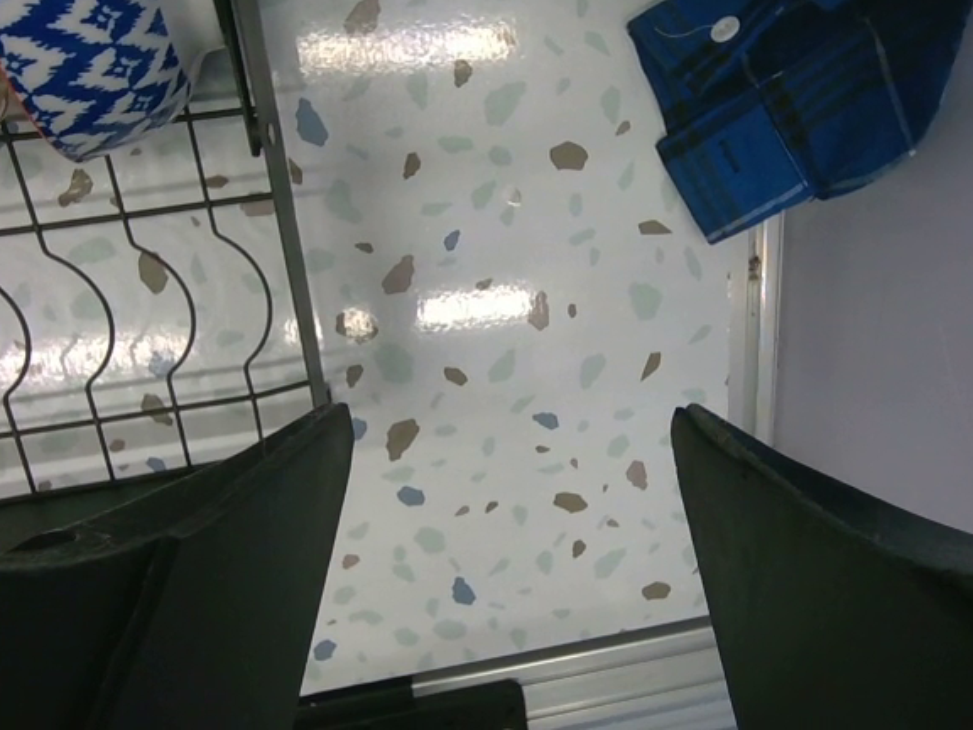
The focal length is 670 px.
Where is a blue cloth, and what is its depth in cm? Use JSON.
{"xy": [796, 66], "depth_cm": 29.1}
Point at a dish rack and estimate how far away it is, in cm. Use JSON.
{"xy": [26, 435], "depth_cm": 32.5}
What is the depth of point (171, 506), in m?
0.087
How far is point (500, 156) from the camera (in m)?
0.322
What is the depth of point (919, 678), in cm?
6.0
